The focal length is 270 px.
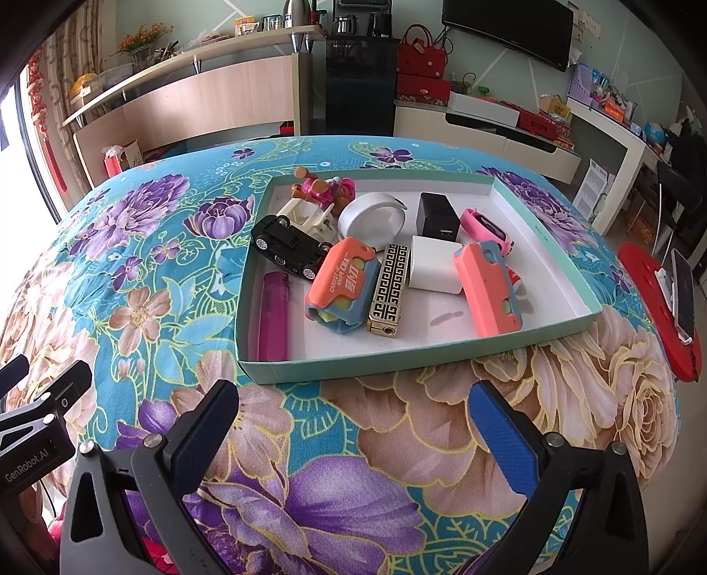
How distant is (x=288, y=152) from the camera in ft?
1.243

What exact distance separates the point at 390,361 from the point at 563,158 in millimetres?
1913

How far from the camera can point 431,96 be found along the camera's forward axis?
3.649 feet

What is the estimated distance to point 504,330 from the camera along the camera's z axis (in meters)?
0.163

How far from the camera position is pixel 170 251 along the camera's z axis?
0.791 feet

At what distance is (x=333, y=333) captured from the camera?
0.187m

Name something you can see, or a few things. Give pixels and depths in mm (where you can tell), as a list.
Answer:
- red stool (641, 283)
- tray (397, 354): 148 mm

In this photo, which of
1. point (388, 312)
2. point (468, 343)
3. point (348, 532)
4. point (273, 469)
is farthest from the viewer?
point (388, 312)

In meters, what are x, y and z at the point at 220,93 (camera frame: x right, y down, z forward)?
(-0.716, -1.140, 1.006)

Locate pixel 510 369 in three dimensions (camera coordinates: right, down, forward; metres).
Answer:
(0.113, 0.047, 0.167)

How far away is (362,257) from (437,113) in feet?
4.333

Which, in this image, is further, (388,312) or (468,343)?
(388,312)

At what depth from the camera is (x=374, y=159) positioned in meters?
0.367

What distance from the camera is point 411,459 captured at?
5.26 inches

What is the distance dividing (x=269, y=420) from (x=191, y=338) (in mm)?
90

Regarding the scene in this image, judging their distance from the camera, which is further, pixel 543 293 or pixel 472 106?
pixel 472 106

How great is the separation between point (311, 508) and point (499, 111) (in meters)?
1.700

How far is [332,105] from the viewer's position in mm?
1027
